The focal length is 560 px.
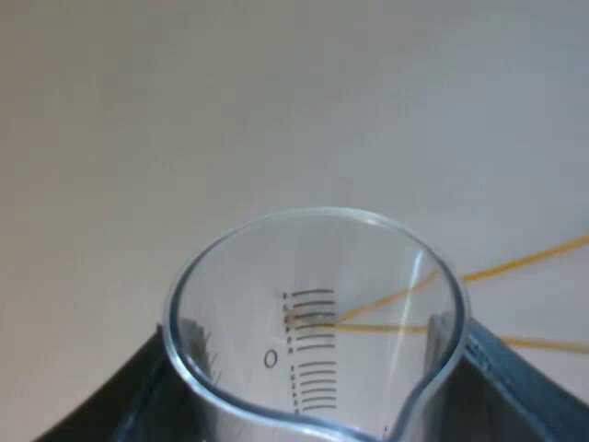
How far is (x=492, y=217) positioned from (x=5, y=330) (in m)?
0.768

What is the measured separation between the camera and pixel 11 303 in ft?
2.636

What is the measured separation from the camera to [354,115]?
0.869 metres

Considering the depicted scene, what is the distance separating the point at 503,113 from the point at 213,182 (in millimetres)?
481

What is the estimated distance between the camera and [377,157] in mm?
887

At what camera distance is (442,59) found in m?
0.879

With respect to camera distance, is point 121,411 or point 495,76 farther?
point 495,76

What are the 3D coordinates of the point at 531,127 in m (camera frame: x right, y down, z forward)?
(0.374, -0.175, 0.917)

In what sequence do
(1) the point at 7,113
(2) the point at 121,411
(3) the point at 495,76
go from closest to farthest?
(2) the point at 121,411 < (1) the point at 7,113 < (3) the point at 495,76

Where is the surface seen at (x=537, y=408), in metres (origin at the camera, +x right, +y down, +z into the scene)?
(0.035, 0.026, 0.083)

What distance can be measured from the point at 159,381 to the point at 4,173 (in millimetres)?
804

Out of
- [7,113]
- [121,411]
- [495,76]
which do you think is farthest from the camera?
[495,76]

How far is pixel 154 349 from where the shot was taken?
0.101 metres

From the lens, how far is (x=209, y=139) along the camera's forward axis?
0.819m

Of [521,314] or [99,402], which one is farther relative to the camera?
[521,314]

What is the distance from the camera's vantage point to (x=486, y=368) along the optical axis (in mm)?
91

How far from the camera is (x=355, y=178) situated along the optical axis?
88.4cm

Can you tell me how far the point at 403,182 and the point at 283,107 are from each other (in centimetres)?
22.8

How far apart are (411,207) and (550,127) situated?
10.36 inches

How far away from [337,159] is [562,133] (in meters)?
0.378

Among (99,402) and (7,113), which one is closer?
(99,402)

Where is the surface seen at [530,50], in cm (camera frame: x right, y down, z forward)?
(36.5, -29.5, 89.8)

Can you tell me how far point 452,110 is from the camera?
2.943ft
